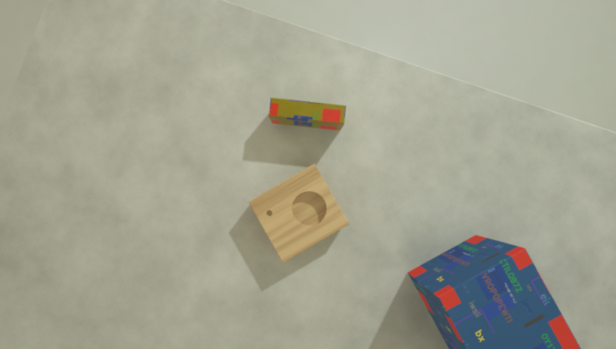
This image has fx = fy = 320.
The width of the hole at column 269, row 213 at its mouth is 5 mm.
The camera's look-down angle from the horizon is 87 deg.
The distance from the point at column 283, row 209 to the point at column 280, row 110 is 88 mm.
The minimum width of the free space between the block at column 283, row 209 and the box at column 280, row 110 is 37 mm.
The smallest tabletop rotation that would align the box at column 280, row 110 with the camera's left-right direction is 6 deg.
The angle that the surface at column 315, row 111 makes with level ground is 0 deg.
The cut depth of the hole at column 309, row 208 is 9 mm.
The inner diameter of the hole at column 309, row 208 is 31 mm.
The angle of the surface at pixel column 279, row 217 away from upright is 90 deg.
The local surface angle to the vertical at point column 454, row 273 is 0 deg.
